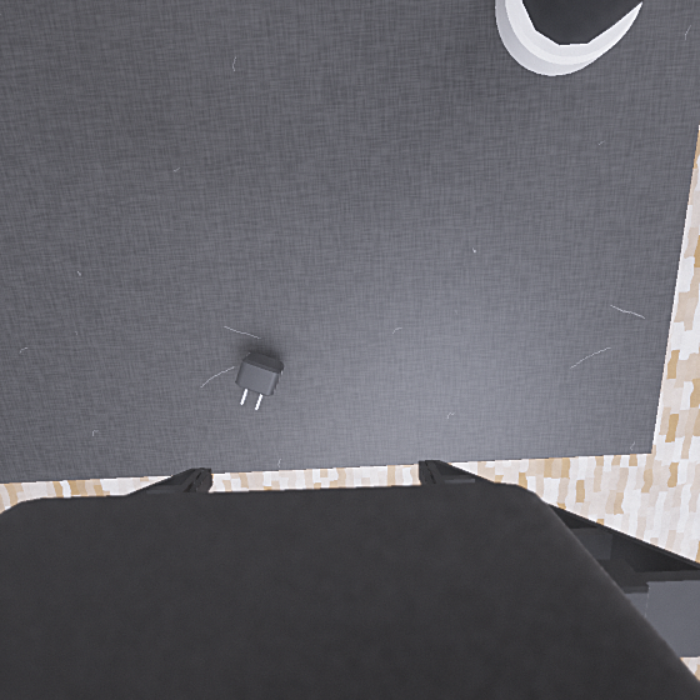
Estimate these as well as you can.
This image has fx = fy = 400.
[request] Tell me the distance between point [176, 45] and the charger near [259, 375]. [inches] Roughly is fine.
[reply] 9 inches
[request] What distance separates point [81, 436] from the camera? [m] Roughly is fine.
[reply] 0.36 metres
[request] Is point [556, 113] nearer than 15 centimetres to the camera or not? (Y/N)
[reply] N
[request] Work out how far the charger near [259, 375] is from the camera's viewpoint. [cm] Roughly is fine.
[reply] 31 centimetres
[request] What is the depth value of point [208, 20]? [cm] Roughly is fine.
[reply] 28 centimetres
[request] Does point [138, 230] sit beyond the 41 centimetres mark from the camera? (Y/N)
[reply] N
